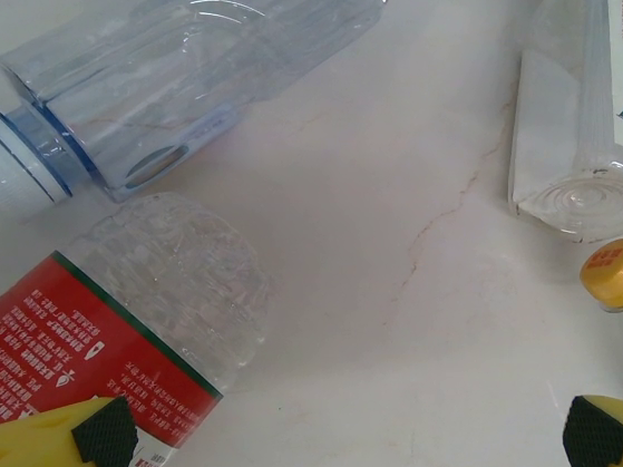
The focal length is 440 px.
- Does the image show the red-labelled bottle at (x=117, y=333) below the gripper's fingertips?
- no
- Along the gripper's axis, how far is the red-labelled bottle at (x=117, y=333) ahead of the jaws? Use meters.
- 0.020 meters
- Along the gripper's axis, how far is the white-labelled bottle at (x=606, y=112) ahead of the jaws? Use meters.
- 0.119 meters
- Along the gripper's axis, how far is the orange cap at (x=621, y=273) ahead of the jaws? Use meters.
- 0.096 meters
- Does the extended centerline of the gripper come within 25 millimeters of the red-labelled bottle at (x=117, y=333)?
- no
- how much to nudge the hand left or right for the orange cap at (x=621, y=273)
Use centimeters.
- 11.8 centimeters right
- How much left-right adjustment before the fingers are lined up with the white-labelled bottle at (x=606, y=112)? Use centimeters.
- 10.8 centimeters right
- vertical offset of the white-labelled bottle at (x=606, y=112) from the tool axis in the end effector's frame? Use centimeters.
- 4.8 centimeters up
